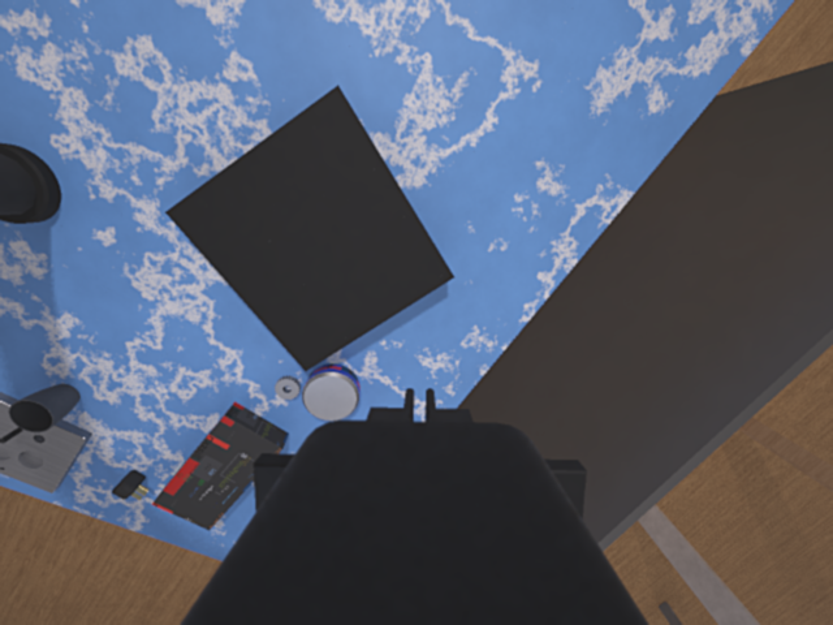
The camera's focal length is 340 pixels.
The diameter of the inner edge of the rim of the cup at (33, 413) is 49mm.
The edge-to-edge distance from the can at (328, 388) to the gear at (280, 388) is 8mm.
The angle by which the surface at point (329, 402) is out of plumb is 90 deg.
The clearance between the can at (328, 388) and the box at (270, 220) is 20mm.
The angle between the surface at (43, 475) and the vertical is 90 deg.
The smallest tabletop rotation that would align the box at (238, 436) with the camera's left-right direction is 49 deg.
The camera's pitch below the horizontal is 70 deg.
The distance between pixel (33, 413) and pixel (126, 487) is 166mm.
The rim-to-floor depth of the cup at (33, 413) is 50mm.
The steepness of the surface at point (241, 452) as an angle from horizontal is 0 deg.
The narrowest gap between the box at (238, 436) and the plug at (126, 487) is 16mm.
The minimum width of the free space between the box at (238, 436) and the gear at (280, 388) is 55mm.
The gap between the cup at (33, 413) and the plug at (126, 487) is 128mm.
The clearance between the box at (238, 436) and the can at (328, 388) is 73mm.
